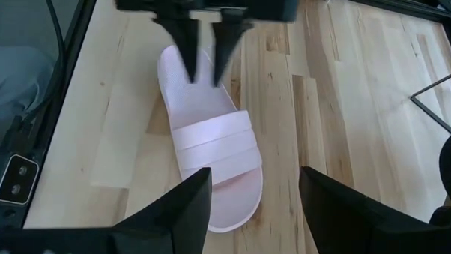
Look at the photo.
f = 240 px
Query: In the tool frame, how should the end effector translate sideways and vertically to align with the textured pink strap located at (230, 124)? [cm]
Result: The alignment correction needed for the textured pink strap located at (230, 124) in the gripper's own frame is 1.8 centimetres to the left and 2.8 centimetres down.
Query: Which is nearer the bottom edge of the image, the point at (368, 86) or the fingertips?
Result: The fingertips are closer to the bottom edge than the point at (368, 86).
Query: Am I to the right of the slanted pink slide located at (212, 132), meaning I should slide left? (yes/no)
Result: Yes
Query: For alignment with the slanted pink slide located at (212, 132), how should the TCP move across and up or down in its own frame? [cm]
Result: The in-plane displacement from the gripper axis to the slanted pink slide located at (212, 132) amounts to 3.7 centimetres to the left and 3.3 centimetres down.
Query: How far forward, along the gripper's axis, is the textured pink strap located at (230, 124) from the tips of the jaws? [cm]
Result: To be level with the textured pink strap located at (230, 124), the gripper must still advance 16.2 centimetres.
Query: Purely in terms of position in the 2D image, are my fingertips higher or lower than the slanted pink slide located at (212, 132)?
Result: In the 2D image, the fingertips appear lower than the slanted pink slide located at (212, 132).
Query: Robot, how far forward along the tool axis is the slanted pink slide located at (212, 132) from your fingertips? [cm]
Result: The axial distance from the jaws to the slanted pink slide located at (212, 132) is 15.1 centimetres.
